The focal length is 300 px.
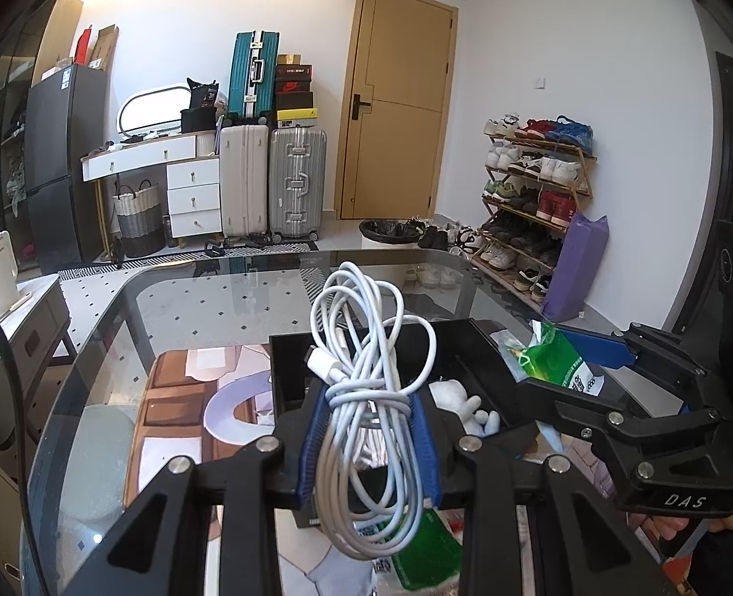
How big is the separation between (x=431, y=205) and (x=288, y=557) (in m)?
2.776

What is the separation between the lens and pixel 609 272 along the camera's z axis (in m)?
1.171

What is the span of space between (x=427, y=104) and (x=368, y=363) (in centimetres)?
265.5

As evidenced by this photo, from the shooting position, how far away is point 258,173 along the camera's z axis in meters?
1.586

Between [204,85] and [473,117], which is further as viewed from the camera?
[473,117]

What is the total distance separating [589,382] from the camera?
0.134 metres

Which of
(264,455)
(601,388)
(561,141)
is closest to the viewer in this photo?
(264,455)

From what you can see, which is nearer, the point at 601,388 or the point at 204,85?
the point at 601,388

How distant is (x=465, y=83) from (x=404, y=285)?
7.790 ft

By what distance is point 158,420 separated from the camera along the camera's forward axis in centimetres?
19.7

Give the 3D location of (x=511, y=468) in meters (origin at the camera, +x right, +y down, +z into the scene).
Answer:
(0.041, 0.047, 0.067)

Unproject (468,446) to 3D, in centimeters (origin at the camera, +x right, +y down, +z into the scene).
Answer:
(2.9, 4.2, 7.4)

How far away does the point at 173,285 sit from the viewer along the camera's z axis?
1.365 ft

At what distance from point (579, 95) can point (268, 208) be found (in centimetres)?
200.8

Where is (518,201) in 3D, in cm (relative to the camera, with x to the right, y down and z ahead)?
(85.4, -55.3, 147.9)

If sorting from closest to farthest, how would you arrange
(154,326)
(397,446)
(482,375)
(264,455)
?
(264,455) → (397,446) → (482,375) → (154,326)

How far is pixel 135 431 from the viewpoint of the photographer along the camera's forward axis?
17.9cm

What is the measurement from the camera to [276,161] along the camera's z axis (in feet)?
5.204

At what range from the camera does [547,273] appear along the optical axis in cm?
140.3

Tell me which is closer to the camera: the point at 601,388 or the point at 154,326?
the point at 601,388

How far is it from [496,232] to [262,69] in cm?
171.9

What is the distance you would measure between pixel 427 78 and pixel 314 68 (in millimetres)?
938

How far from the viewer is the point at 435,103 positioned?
2135 millimetres
